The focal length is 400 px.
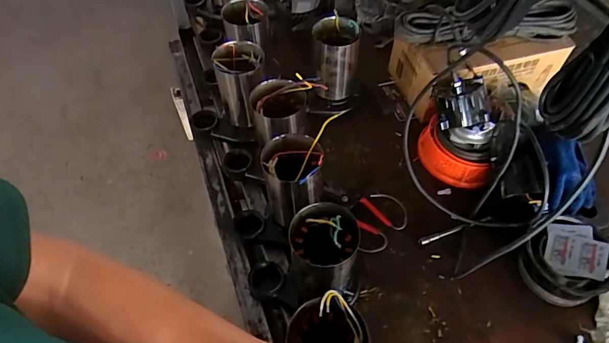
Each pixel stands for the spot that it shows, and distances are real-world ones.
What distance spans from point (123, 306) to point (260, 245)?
1.123 feet

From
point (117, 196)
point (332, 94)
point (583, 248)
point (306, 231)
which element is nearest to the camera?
point (306, 231)

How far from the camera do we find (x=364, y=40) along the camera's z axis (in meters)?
1.054

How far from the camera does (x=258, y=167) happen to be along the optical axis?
0.766m

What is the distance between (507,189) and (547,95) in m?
0.288

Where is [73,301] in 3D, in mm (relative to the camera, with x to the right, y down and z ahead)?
(-189, 106, 336)

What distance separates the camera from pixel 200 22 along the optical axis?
1.039 meters

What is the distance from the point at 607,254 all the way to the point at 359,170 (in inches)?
16.76

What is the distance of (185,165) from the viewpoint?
177.1cm

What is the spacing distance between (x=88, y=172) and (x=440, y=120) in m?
1.543

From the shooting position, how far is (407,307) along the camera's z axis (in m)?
0.624

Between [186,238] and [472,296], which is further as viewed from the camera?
[186,238]

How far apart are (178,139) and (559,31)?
4.741ft

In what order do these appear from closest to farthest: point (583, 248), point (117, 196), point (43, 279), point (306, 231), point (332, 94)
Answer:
point (43, 279)
point (306, 231)
point (583, 248)
point (332, 94)
point (117, 196)

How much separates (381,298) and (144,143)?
1.469 meters

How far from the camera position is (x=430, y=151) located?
78.0 centimetres

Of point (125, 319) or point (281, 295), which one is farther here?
point (281, 295)

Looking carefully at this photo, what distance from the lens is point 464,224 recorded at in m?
0.699

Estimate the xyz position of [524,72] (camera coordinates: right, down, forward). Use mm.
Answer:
(452, -203, 821)

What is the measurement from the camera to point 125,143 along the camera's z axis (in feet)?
5.956

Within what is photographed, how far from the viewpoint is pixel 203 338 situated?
0.364 meters

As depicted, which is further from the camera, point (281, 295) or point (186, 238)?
point (186, 238)

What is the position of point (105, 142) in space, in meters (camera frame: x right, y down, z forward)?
(-0.873, -0.125, 1.823)
